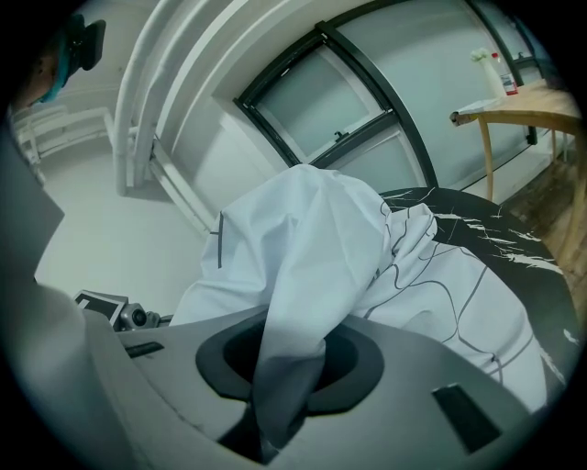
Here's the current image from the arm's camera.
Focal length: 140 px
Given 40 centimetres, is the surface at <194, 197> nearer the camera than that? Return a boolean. False
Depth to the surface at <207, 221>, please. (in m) Somewhere near 0.999 metres.
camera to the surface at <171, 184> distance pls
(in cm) Somewhere near 91.0 centimetres.
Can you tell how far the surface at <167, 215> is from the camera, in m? I'd say 1.094 metres.
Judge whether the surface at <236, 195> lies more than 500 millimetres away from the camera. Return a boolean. True
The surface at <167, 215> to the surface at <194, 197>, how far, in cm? Somewhere around 51.4 centimetres.
